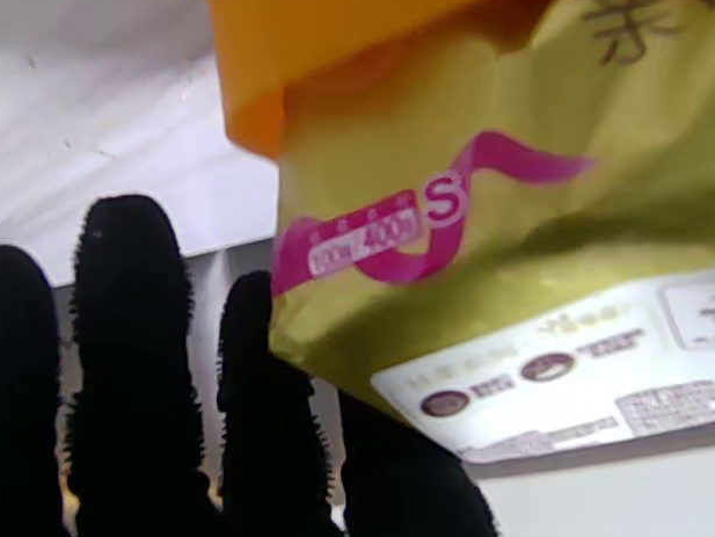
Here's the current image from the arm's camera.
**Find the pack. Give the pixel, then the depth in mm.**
(579,239), 72 mm

